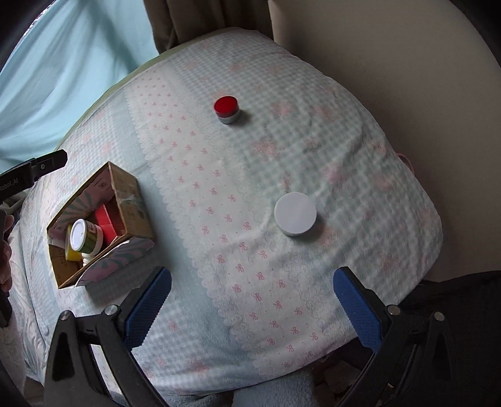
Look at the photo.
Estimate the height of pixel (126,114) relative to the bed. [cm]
It's 2.5 cm up.
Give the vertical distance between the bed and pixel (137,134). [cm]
Its height is 1.8 cm.
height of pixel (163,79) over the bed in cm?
Its height is 2.6 cm.
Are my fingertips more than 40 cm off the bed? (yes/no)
No.
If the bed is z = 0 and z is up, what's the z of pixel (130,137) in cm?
Its height is 1.9 cm.
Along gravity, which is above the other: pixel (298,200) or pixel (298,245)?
Pixel (298,200) is higher.
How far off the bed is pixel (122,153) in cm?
It's 1.8 cm up.
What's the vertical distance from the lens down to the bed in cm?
It's 33.7 cm up.
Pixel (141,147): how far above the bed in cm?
It's 1.5 cm up.
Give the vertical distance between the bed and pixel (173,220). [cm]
It's 0.0 cm up.
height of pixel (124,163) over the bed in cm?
Its height is 1.6 cm.
